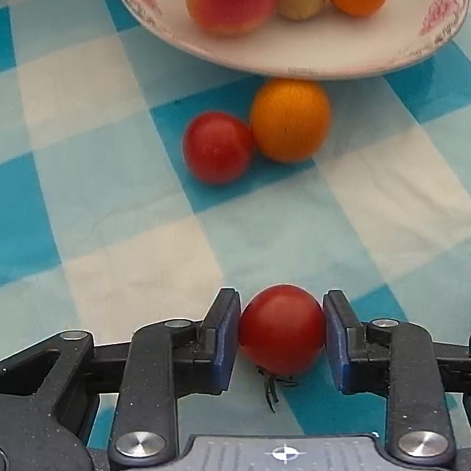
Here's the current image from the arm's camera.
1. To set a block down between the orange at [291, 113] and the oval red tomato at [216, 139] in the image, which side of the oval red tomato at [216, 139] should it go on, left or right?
Right.
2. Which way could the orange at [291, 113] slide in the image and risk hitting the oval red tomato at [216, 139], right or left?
Left.
